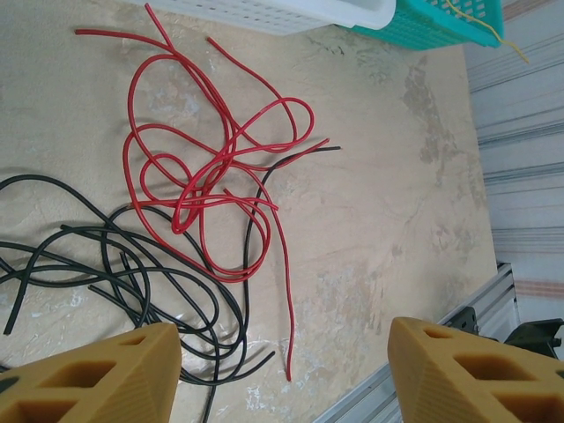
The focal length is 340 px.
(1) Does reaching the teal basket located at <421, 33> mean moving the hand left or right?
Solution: Right.
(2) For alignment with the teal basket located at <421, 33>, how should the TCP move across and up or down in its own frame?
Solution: Right 0.167 meters, up 0.083 meters.
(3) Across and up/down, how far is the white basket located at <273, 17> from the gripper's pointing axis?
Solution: Left 0.007 meters, up 0.090 meters.
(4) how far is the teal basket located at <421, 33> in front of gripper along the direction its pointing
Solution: Roughly 0.389 meters.
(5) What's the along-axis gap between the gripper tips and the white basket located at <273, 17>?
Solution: Roughly 0.246 meters.
